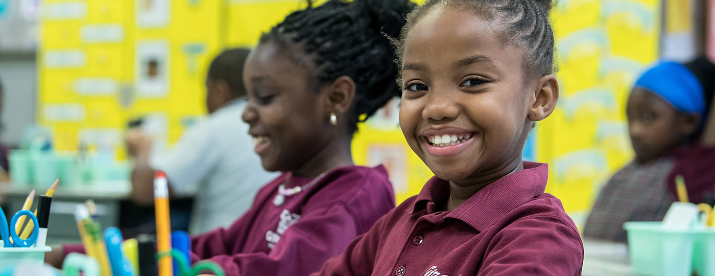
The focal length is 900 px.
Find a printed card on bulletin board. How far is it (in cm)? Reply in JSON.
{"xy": [151, 68], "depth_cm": 359.9}
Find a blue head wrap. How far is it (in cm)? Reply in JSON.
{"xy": [675, 87], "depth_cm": 192.0}
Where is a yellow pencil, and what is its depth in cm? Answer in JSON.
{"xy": [30, 222], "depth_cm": 103.4}
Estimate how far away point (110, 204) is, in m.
2.50
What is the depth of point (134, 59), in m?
3.64
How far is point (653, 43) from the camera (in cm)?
287.0
